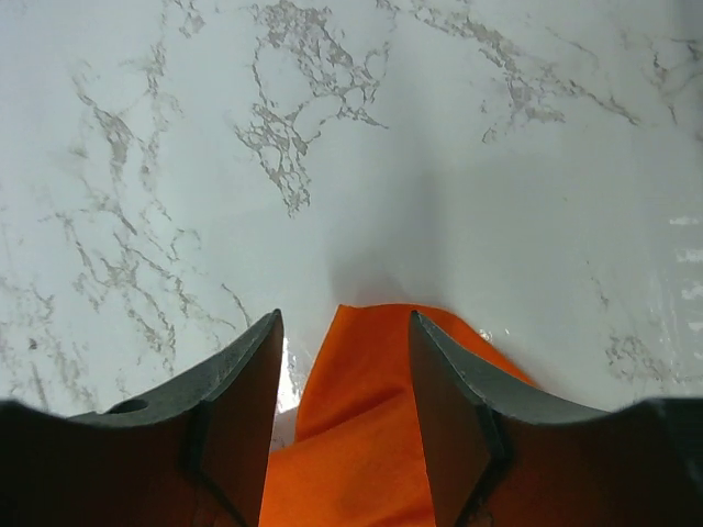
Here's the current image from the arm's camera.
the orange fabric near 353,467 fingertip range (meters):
0.062
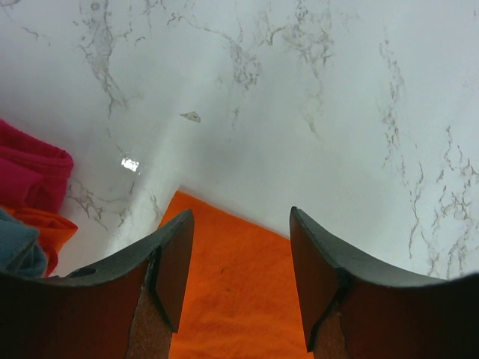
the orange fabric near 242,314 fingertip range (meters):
0.085
